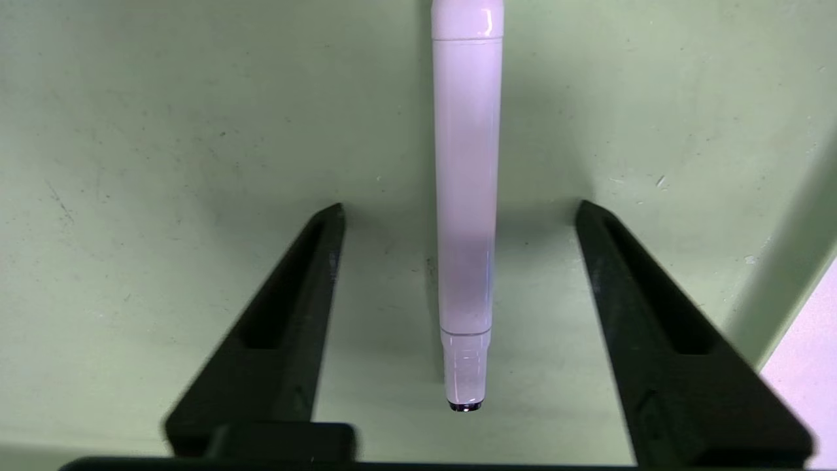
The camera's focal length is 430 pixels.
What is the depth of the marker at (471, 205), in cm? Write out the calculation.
Physical size ≈ 1.5 cm
Edge pixels: (437, 205), (496, 205)
Size in the image = 496 - 437 = 59 px
Distance from the camera = focal length * physical size / size in the image = 430 * 1.5 / 59 = 10.9 cm
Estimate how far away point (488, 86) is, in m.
0.094
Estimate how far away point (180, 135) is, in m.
0.115
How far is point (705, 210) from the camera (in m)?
0.122
